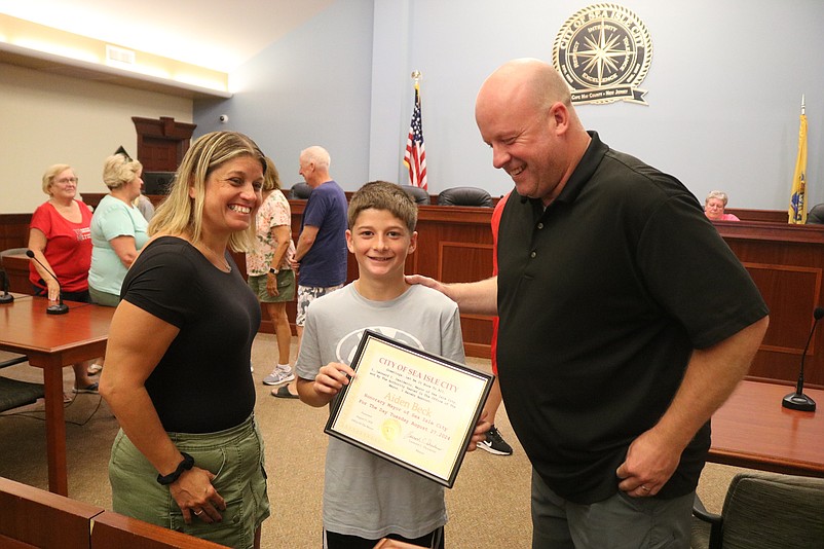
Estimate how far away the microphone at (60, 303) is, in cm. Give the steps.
Opposite edges: (32, 250), (57, 314)
True size across the line of sight ≈ 36.2 cm
Size in pixels = sqrt((57 - 32)^2 + (314 - 250)^2) = 69 px
Focal length ≈ 600 px
Depth = focal length * true size / size in pixels = 600 * 36.2 / 69 = 314.8 cm
